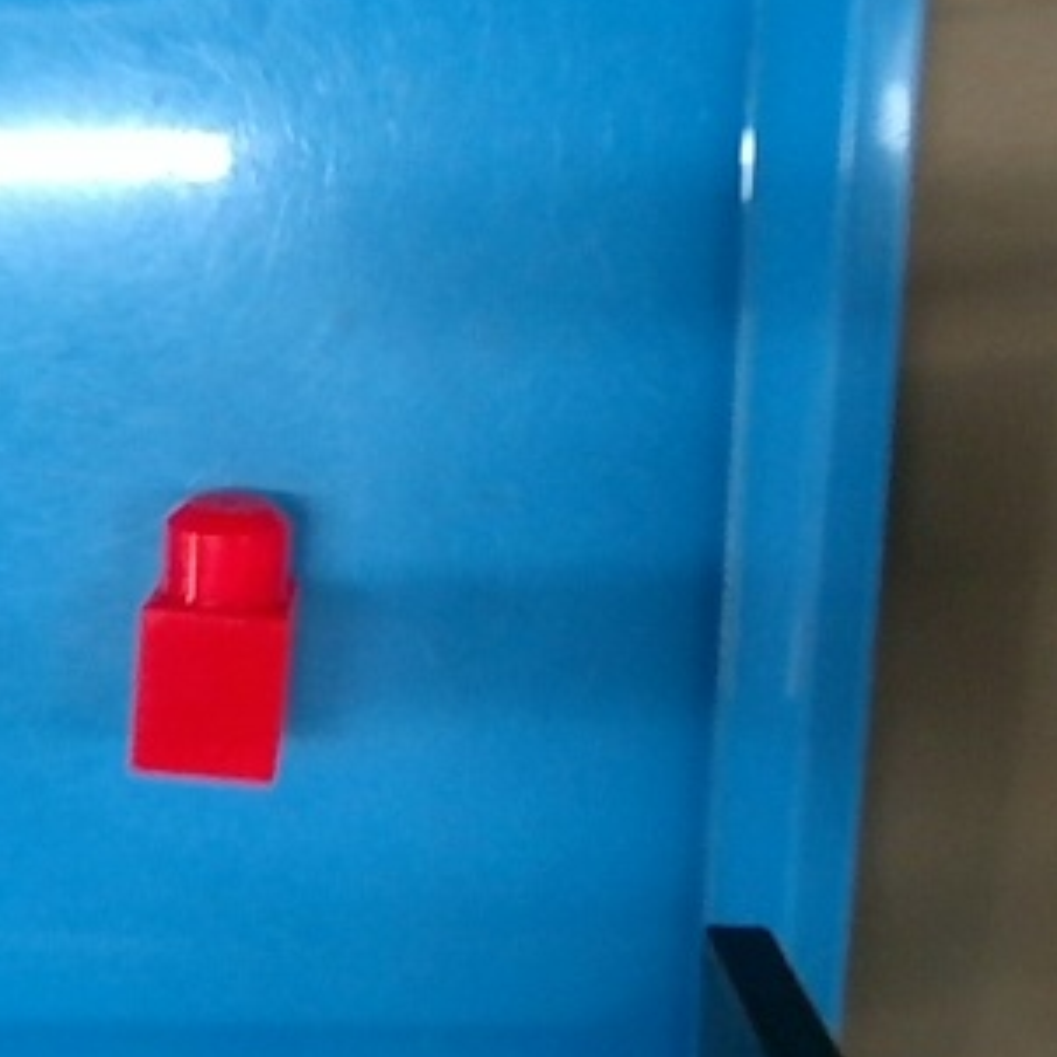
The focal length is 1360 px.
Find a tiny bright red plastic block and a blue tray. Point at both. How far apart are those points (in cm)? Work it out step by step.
Tiny bright red plastic block: pixel (218, 617), depth ≈ 28.1 cm
Blue tray: pixel (383, 138), depth ≈ 28.8 cm
Offset across the image ≈ 10.7 cm
Depth offset = 28.8 - 28.1 = 0.7 cm
Distance = √(offset across the image² + depth offset²) = √(10.7² + 0.7²) = 10.7 cm
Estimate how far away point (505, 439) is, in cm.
30.2
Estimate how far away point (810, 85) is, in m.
0.272
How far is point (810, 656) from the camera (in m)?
0.288
